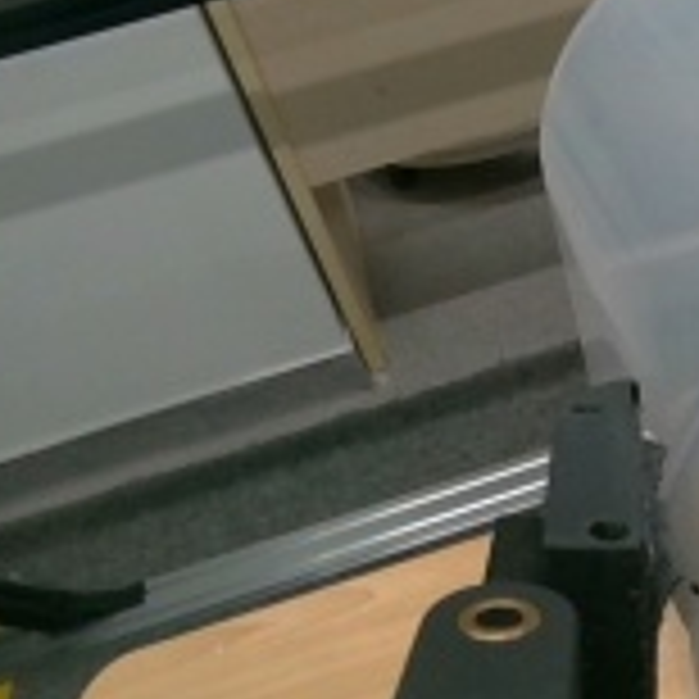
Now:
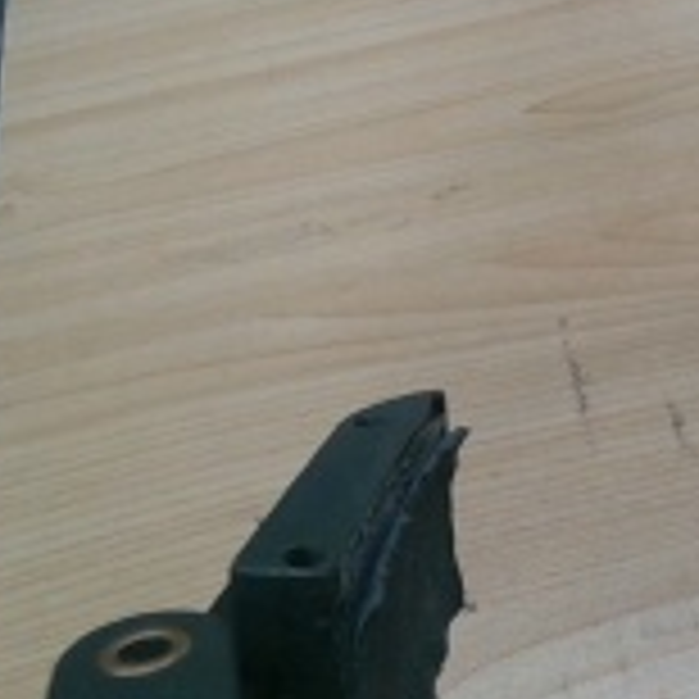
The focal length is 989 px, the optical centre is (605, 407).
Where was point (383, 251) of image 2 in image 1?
out of view
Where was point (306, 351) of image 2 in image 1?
out of view
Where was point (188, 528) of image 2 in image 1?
out of view
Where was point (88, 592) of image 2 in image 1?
out of view
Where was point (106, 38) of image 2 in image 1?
out of view
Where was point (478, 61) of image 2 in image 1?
out of view
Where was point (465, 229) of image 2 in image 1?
out of view
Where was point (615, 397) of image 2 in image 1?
out of view
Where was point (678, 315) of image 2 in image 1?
out of view
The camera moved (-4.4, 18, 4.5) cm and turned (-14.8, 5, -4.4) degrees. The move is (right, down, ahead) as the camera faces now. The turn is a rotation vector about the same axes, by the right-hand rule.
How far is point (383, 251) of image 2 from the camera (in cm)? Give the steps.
Match in image 1: out of view, so can't triangulate
Depth by eye ≈ 27.1 cm
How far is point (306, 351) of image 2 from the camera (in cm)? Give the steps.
Match in image 1: out of view, so can't triangulate
Depth by eye ≈ 25.5 cm
